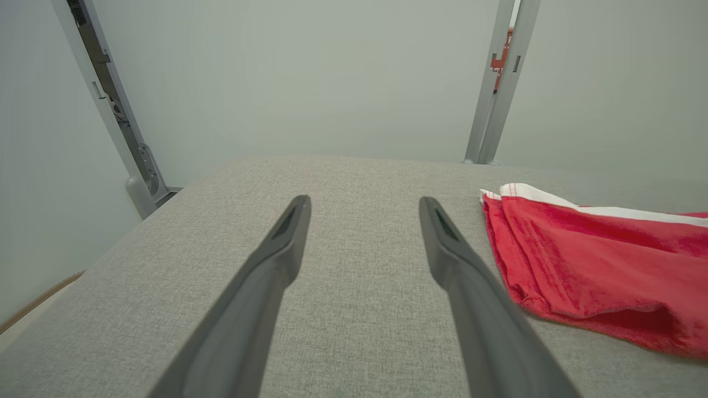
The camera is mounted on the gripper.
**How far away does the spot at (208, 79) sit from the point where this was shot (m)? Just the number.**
0.705

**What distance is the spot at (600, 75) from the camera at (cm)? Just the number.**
57.5

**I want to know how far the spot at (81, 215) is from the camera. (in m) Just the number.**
0.525

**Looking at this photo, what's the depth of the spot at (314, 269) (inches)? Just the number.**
9.6

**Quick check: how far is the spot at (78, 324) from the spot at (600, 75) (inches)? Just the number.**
36.7

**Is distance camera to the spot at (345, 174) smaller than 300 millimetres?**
no

